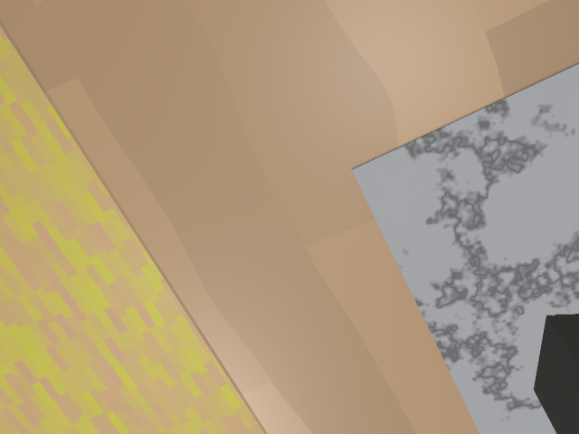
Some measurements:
Measure the surface at (62,213) to the surface at (76,310), straight line. (in millimetres) A rough figure will do. Reply in plain English.
=> Straight line: 187 mm.
Is the separation between the surface at (555,86) and the camera under 160 mm? Reply YES or NO.
=> NO
Along the viewing direction, how far away is the surface at (62,213) (millimetres)? A rough figure will do. Reply in plain English.
=> Roughly 1127 mm.
